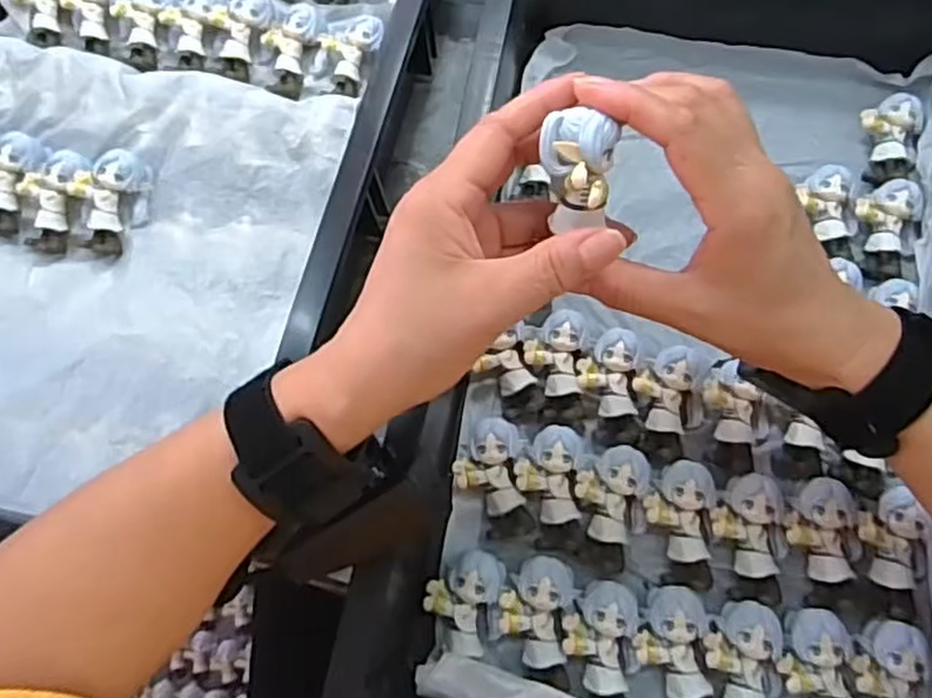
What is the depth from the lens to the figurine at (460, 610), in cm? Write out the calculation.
Edge pixels: (471, 549), (471, 658)
Real size parallel to the image plane: about 5.7 cm
Size in the image = 658 - 549 = 109 px
Focal length: about 760 px
Depth = focal length * real size / size in the image = 760 * 5.7 / 109 = 39.7 cm
